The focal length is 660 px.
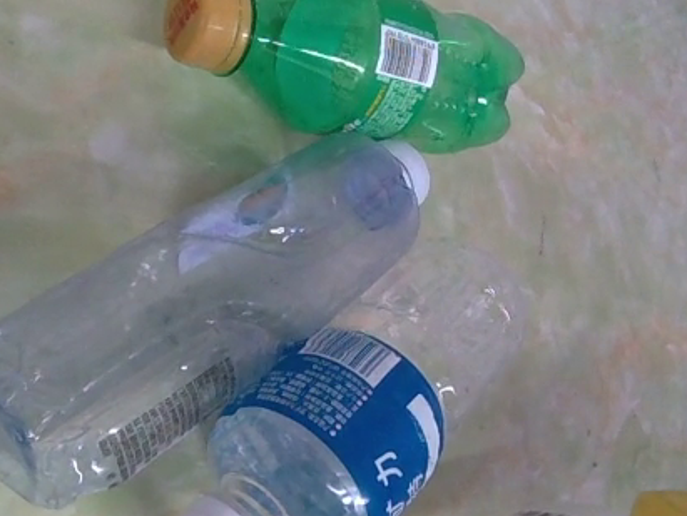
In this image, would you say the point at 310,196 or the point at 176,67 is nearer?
the point at 310,196

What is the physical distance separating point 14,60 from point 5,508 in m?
0.137

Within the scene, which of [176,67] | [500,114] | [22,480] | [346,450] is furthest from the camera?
[500,114]

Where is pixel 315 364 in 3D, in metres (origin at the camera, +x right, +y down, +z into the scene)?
(-0.009, 0.033, 0.201)

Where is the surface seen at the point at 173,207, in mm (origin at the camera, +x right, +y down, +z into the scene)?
(-61, -18, 231)

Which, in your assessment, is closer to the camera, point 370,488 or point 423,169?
point 370,488

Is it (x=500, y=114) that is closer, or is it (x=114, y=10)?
(x=114, y=10)

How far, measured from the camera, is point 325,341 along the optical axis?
0.693 ft

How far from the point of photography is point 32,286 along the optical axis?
19.2 cm

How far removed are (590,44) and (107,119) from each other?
394 millimetres

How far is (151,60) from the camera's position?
0.781 ft

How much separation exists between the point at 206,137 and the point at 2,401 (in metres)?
0.135

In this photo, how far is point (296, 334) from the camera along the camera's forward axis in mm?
201

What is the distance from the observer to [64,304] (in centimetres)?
15.7

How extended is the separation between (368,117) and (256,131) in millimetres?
47

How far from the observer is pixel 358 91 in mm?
237

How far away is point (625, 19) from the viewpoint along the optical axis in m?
0.552

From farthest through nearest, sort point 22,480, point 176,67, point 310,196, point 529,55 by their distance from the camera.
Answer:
1. point 529,55
2. point 176,67
3. point 310,196
4. point 22,480

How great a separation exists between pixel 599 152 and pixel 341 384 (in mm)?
344

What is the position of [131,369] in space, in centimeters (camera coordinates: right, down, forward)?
(-5.2, 2.7, 15.6)

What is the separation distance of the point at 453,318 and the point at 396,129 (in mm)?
80

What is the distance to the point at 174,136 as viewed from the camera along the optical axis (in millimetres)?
238

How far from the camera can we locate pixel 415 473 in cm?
19.8
